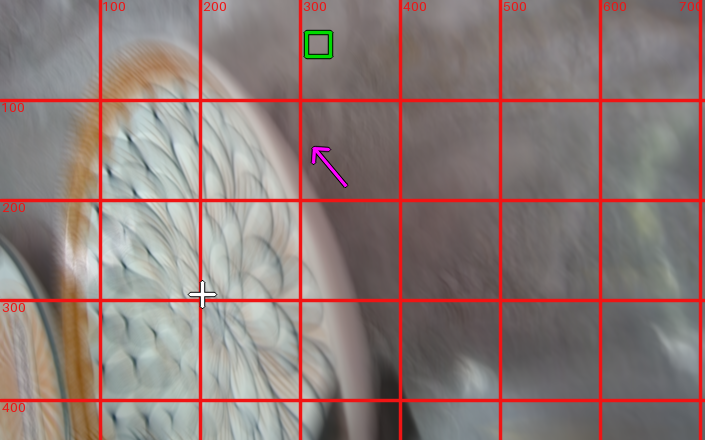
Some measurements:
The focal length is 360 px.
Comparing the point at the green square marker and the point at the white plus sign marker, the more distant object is the point at the white plus sign marker.
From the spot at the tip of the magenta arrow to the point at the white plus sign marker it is 8.2 centimeters.
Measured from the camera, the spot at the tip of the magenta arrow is 15.3 centimeters away.
